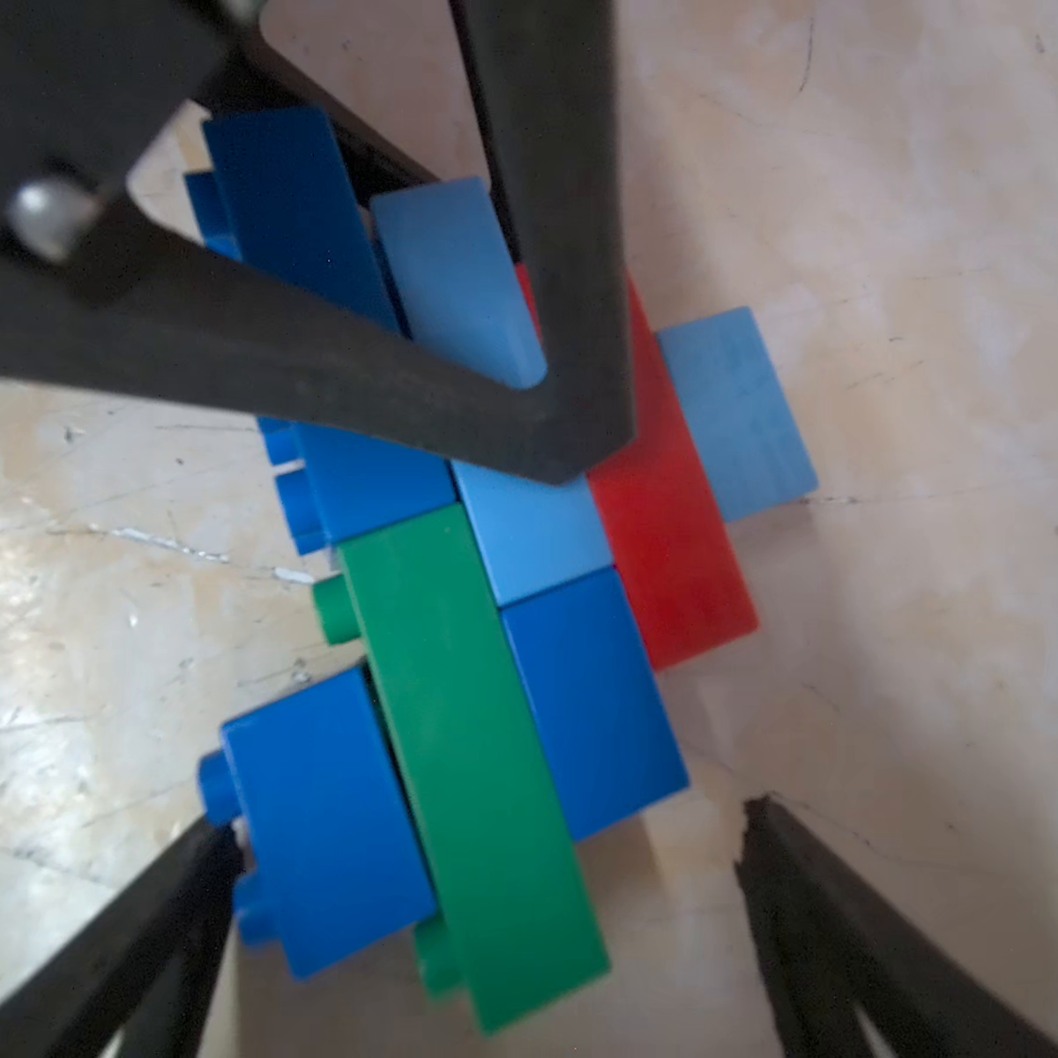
Q: is the small blue brick seen at (299, 773) more than 0.9 centimetres across
Yes or no?
A: Yes
Q: Taking the green strip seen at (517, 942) as the fixed target, in which direction, right or left, must the small blue brick seen at (299, 773) travel within the frame?
A: Right
Q: Hey, in this wrist-cam shot, is the green strip down or up from the small blue brick seen at (299, 773)?
A: Down
